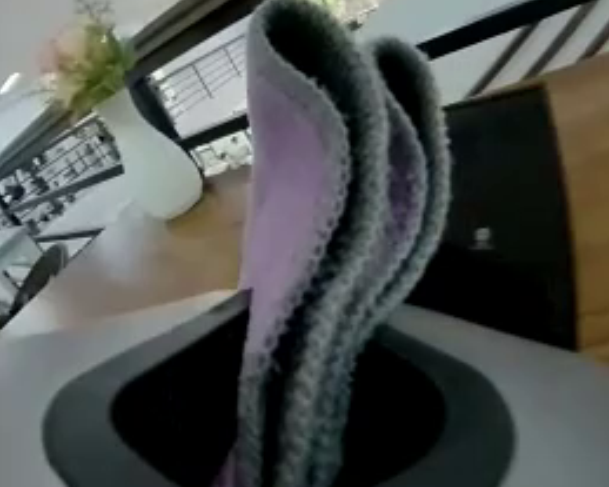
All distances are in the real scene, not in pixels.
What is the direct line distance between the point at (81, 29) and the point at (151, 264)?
31.5 cm

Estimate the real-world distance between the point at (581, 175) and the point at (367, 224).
23.9 cm

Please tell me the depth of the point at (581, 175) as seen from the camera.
22.3 cm

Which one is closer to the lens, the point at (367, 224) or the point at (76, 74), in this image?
the point at (367, 224)

